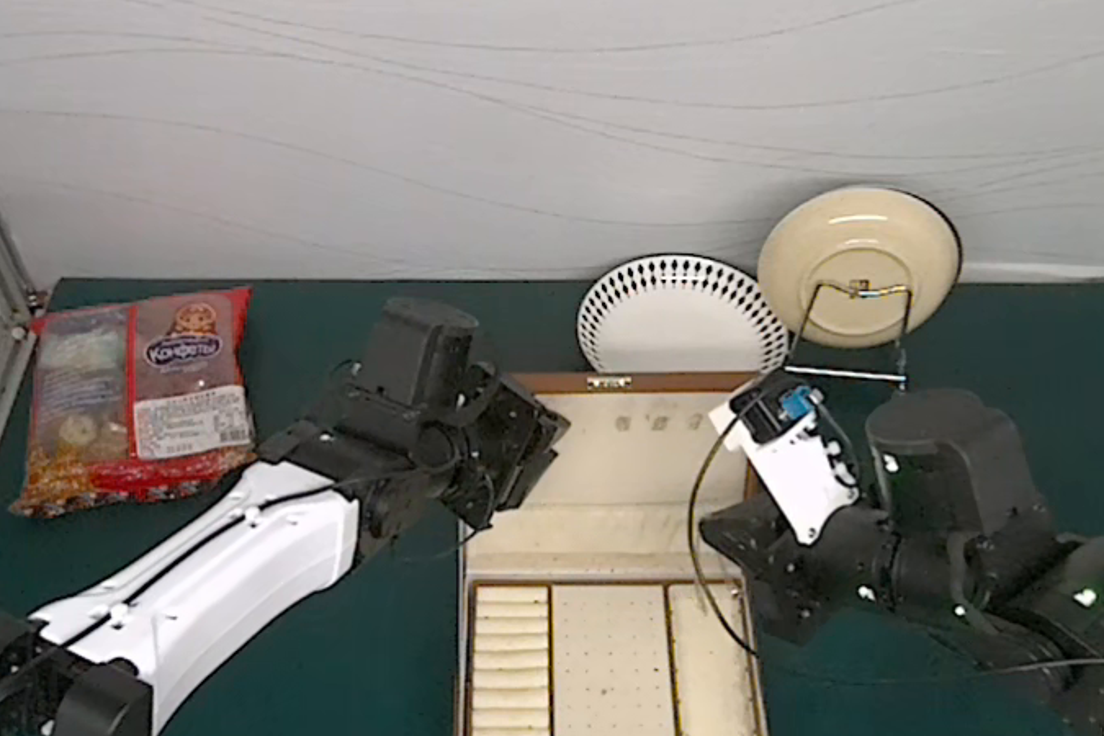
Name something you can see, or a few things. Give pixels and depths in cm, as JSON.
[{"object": "cream plate", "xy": [849, 269], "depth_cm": 105.5}, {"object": "wire plate stand", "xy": [790, 363], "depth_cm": 113.3}, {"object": "white patterned bowl", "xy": [646, 314], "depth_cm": 120.3}, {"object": "red snack bag", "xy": [148, 396], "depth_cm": 109.1}]
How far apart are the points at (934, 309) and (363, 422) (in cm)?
61.0
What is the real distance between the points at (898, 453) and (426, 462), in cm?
26.6
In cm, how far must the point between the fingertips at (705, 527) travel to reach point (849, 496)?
10.5
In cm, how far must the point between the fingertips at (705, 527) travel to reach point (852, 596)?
13.0
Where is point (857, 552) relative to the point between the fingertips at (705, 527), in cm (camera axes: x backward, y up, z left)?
11.6, 0.0, -6.7
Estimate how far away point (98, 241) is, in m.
1.225
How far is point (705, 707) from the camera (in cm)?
89.6
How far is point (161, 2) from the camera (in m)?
1.022
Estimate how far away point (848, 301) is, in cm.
107.8
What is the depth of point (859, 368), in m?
1.164
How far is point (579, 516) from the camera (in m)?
0.934
